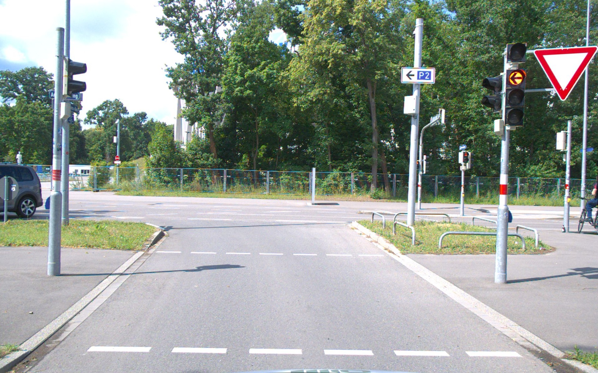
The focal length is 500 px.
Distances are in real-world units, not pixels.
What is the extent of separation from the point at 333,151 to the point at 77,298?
38.9 m

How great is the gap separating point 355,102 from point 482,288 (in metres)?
35.4

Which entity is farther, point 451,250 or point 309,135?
point 309,135

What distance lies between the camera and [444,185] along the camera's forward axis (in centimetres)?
4788

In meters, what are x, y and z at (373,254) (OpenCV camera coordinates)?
(1.45, 1.41, 10.46)

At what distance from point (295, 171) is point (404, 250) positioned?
3273 centimetres

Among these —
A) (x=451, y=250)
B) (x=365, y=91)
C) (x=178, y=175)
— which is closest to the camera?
(x=451, y=250)

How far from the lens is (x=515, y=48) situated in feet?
24.2

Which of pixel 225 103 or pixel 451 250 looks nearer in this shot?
pixel 451 250

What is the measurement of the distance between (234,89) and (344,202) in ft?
42.0

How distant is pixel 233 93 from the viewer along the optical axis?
4201cm

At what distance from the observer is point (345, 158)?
44404 millimetres

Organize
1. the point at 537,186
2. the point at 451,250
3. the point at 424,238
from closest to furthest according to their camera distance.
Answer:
the point at 451,250
the point at 424,238
the point at 537,186

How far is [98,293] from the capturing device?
21.5 feet

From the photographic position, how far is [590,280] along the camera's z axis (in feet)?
25.9

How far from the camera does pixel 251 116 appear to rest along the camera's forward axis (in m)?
45.4

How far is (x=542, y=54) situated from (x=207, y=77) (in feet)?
125

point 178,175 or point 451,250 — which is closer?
point 451,250

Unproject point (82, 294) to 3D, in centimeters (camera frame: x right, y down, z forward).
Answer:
(-284, 136, 645)

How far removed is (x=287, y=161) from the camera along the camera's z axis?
4567 centimetres

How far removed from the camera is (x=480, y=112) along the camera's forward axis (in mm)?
43618

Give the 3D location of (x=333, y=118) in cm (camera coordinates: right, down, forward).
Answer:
(252, -526, 4289)

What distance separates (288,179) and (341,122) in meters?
6.74
